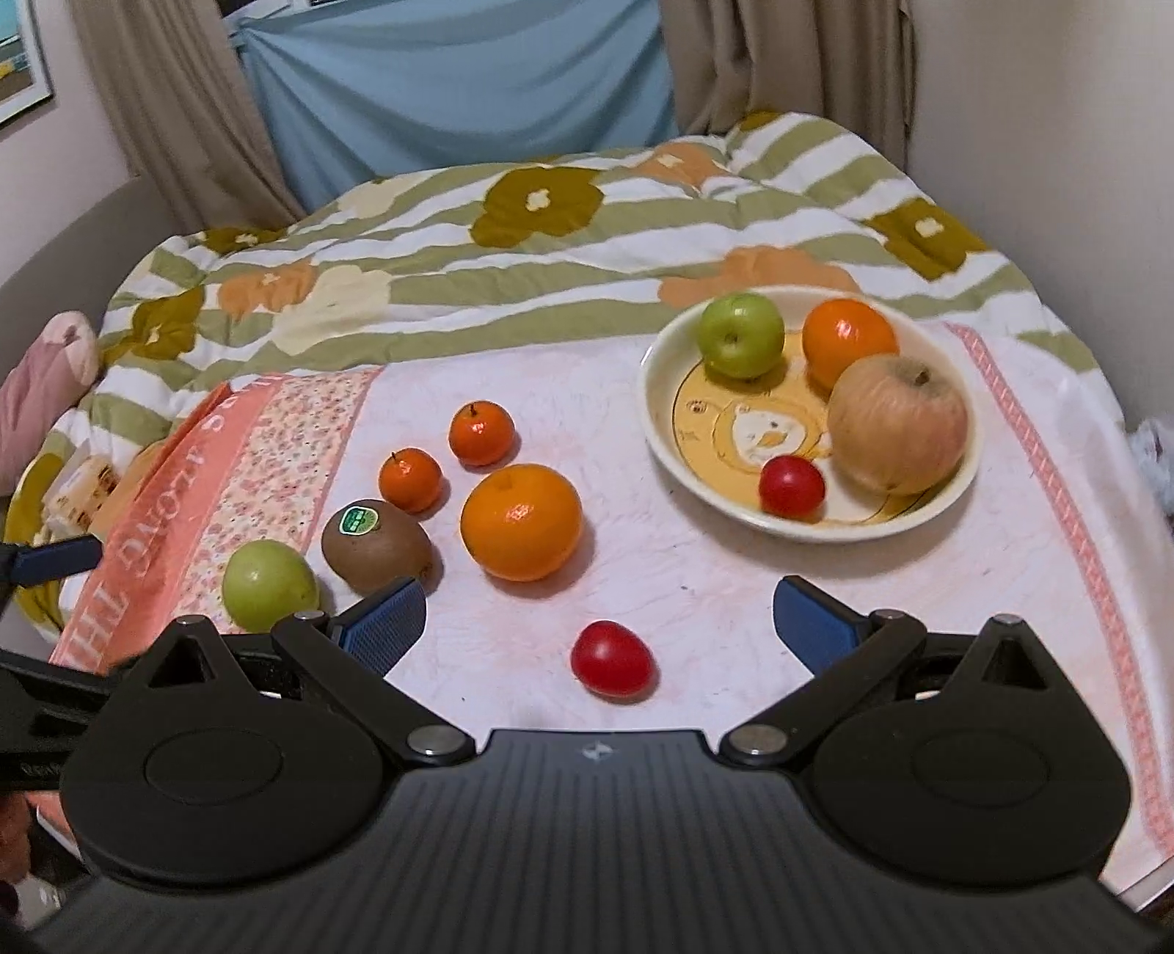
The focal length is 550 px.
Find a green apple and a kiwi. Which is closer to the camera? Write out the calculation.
Green apple: at (739, 329), depth ≈ 30.4 cm
Kiwi: at (373, 544), depth ≈ 25.3 cm
Compare the depths: 25.3 < 30.4
Closer: kiwi
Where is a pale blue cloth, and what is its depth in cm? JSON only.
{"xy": [365, 91], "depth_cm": 118.5}
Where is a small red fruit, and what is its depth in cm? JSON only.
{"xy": [792, 488], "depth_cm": 24.5}
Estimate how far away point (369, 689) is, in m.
0.067
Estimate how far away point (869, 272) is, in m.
0.684
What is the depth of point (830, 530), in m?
0.219
